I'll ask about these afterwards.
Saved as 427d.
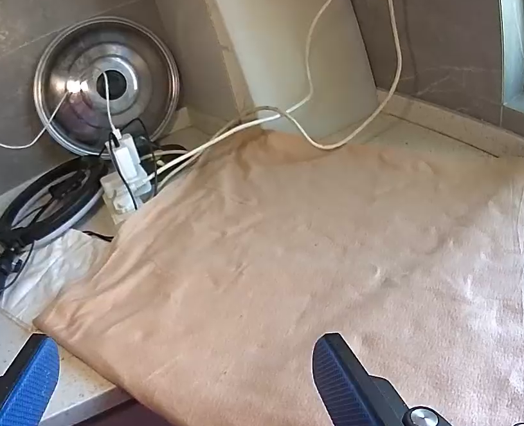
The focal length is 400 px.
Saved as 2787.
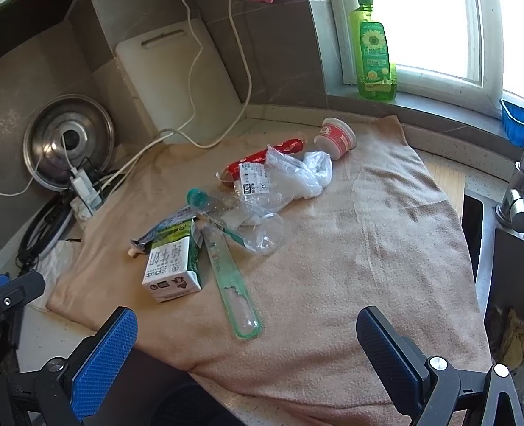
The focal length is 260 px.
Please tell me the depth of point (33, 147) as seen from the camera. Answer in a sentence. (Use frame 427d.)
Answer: I'd estimate 28.2 inches.
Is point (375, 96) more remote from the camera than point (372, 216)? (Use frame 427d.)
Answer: yes
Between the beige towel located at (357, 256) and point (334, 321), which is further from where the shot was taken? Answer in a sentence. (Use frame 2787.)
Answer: The beige towel located at (357, 256), it's more distant.
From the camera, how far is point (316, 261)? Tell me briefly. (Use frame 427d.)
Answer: About 17.3 inches from the camera.
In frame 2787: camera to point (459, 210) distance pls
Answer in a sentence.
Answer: Point (459, 210) sits about 12.6 inches away.
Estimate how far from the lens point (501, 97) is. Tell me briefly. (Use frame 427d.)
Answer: 20.7 inches.
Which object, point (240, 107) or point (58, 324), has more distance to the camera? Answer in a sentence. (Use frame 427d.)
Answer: Point (240, 107) is farther.
